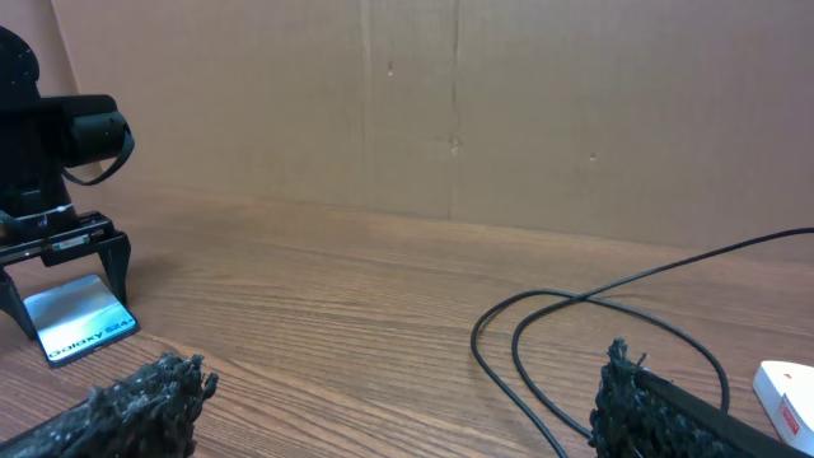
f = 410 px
- in-plane offset from the gripper axis to the white adaptor @ (784, 379): right by 28.3 cm; down by 16.0 cm
- the white adaptor @ (784, 379) forward offset from the jaw tips along the tool axis: 16.2 cm
